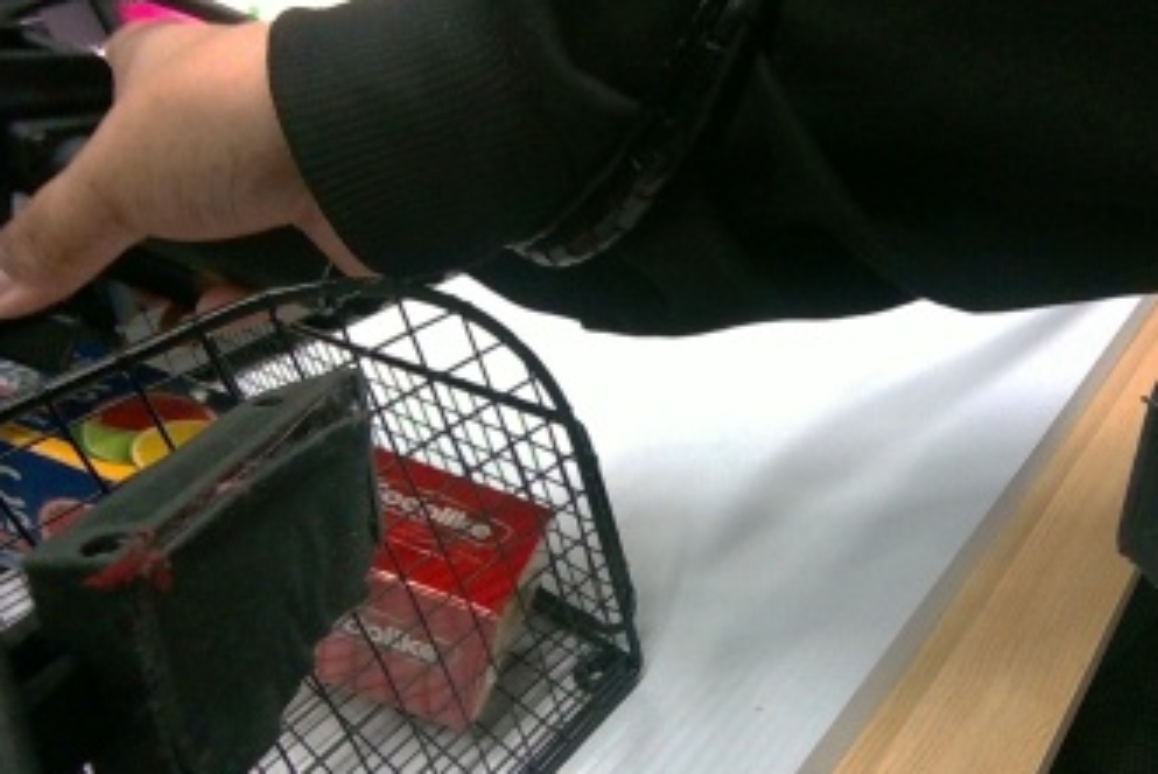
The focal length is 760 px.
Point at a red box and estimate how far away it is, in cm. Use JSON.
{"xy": [414, 649], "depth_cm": 23.0}
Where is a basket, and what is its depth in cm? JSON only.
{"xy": [397, 758], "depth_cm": 24.4}
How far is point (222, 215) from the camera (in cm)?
16.2
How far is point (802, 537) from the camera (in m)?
0.30
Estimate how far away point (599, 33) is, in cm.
13.9
